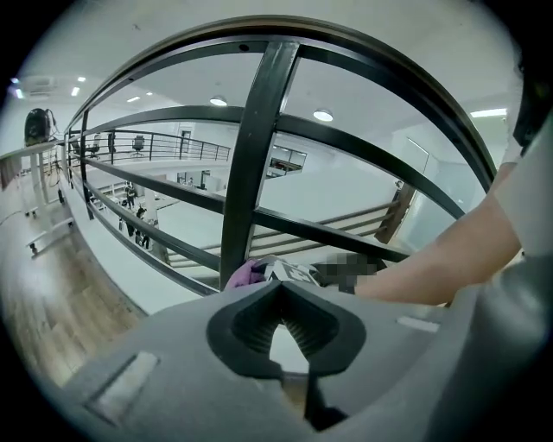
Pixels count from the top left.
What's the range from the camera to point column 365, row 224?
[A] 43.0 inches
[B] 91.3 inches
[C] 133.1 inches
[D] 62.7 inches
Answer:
D
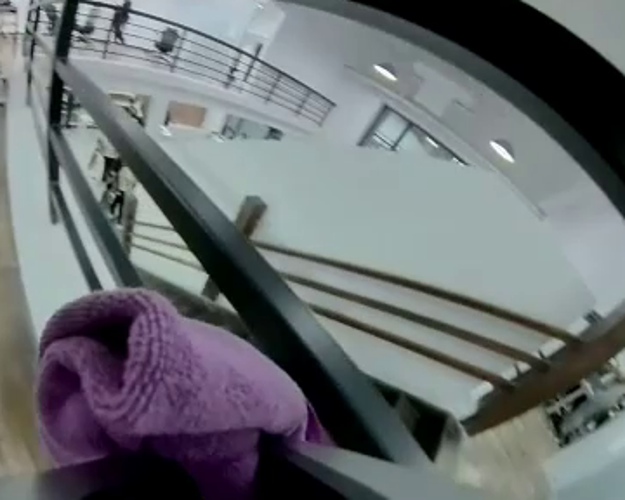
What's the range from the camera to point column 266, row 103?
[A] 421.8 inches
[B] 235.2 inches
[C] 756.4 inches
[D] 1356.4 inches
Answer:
B
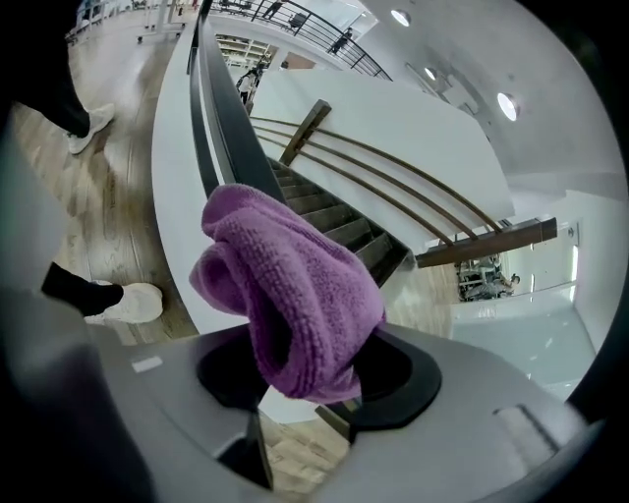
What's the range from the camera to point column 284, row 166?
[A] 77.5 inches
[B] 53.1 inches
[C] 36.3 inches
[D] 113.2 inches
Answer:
A
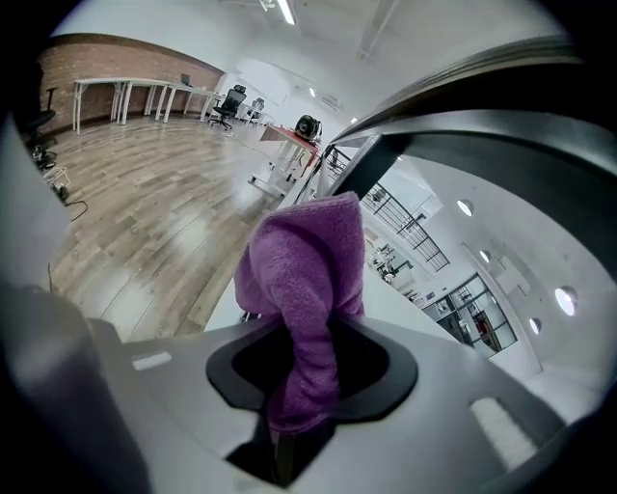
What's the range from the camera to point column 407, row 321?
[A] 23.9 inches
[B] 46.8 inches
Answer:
B
